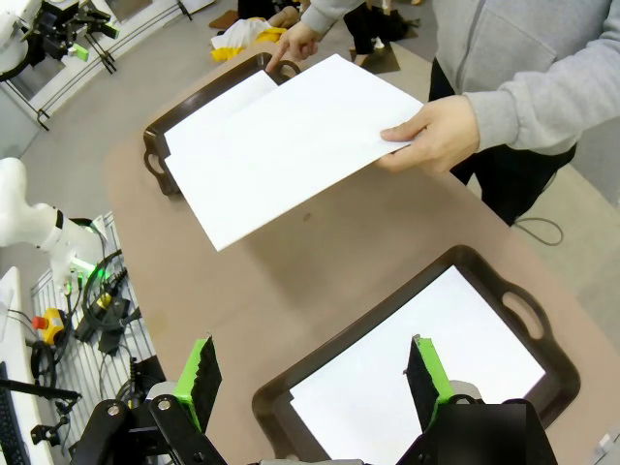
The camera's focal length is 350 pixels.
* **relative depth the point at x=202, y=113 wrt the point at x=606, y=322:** -10 inches.
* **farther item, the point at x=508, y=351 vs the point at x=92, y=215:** The point at x=92, y=215.
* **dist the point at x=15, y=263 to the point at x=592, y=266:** 154 inches.
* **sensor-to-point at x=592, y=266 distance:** 46 inches.
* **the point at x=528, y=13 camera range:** 13 inches.
